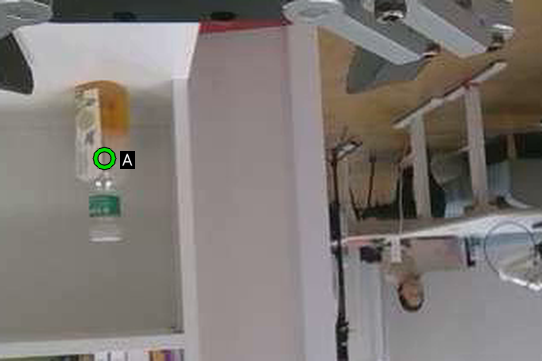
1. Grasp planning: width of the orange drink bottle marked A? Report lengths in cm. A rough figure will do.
Around 7 cm, I'd say.
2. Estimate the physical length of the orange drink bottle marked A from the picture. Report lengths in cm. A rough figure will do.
Somewhere around 20 cm.
